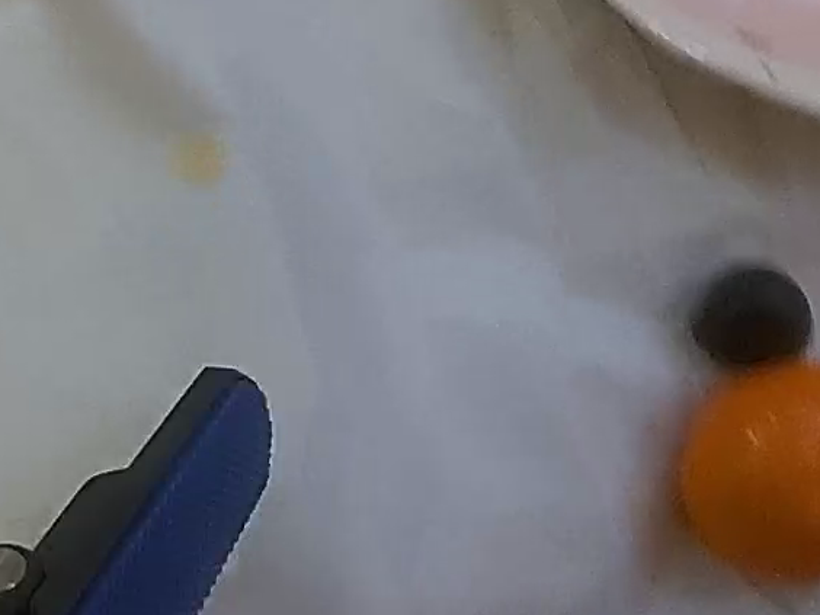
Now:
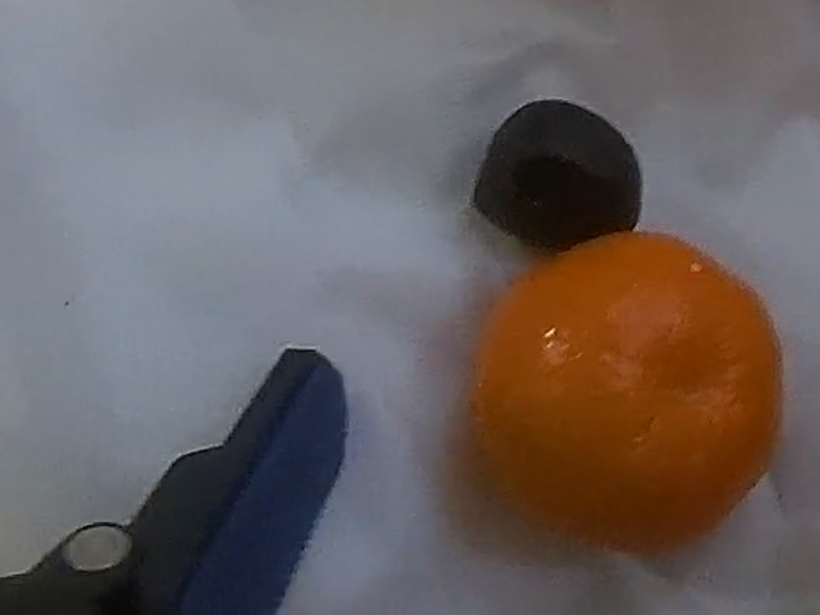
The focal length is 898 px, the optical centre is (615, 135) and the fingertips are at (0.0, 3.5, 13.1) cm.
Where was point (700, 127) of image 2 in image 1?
out of view
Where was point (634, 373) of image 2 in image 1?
[816, 456]
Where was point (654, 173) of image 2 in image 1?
[818, 320]
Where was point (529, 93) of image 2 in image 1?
[734, 253]
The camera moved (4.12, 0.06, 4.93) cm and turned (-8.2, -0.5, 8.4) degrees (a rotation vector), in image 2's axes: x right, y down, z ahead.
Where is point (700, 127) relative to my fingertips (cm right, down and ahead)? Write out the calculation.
Same point in image 1: out of view, so can't triangulate
Depth ≈ 14.7 cm
Right of the camera = (x − centre x) × depth / focal length = (700 − 615) × 14.7 / 898 = 1.4 cm
Down from the camera = (y − centre y) × depth / focal length = (127 − 135) × 14.7 / 898 = -0.1 cm
From the fingertips = (right, down, depth) − fingertips = (1.4, -0.1, 14.7) − (0.0, 3.5, 13.1) = (1.4, -3.6, 1.6) cm
Between the fingers? no
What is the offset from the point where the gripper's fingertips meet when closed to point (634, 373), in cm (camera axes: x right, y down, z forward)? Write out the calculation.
Same point in image 1: (816, 456)
Lens distortion: too large to triangulate
Depth ≈ 10.6 cm
Right of the camera = (x − centre x) × depth / focal length = (634 − 615) × 10.6 / 898 = 0.2 cm
Down from the camera = (y − centre y) × depth / focal length = (373 − 135) × 10.6 / 898 = 2.8 cm
From the fingertips = (right, down, depth) − fingertips = (0.2, 2.8, 10.6) − (0.0, 3.5, 13.1) = (0.2, -0.7, -2.5) cm
Between the fingers? maybe
